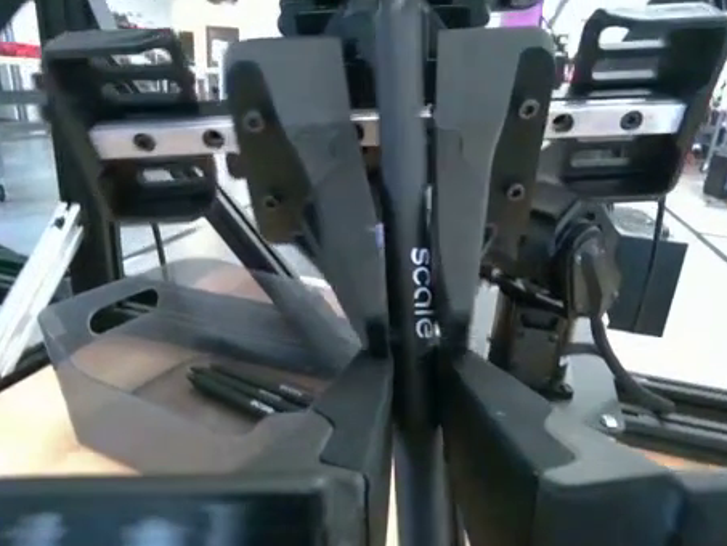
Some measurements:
Q1. How much more remote from the camera is the surface at column 252, row 244 than the surface at column 132, row 121?
A) 12 cm B) 22 cm C) 40 cm
A1. B

Q2. How much more remote from the camera is the surface at column 13, row 199 than the surface at column 212, row 116?
A) 184 cm B) 345 cm
A2. B

Q3. How much more remote from the camera is the surface at column 45, row 254 than the surface at column 556, row 151?
A) 14 cm B) 5 cm C) 23 cm D) 9 cm
A3. C

Q4. Give an estimate of the distance between the surface at column 132, row 121 and the surface at column 252, row 244.
A) 22 cm B) 100 cm C) 37 cm D) 60 cm
A4. A

Q5. The surface at column 100, row 411 — depth?
A) 9 cm B) 29 cm C) 16 cm D) 5 cm
A5. B

Q6. Estimate how far the surface at column 45, row 254 lies from the surface at column 13, row 199 in the physical scene.
A) 390 cm B) 193 cm
A6. A

